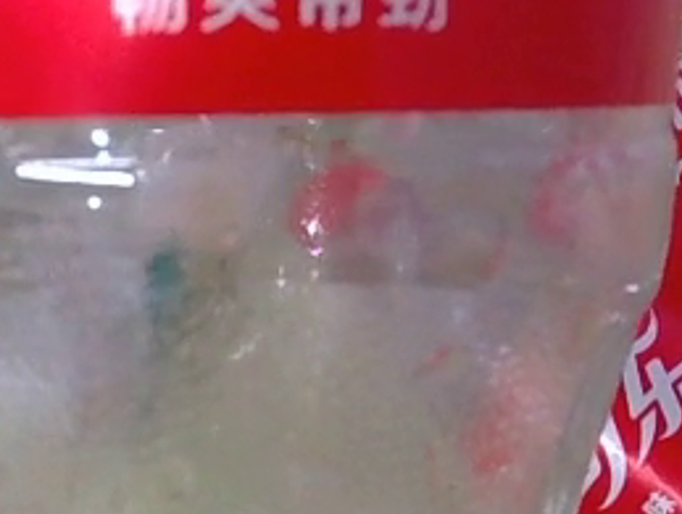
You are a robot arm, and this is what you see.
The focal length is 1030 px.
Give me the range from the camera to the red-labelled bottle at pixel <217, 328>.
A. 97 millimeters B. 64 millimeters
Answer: B.
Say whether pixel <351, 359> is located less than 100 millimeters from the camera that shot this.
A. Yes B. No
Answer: A.
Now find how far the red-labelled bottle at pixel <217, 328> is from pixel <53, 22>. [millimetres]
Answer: 21 millimeters.
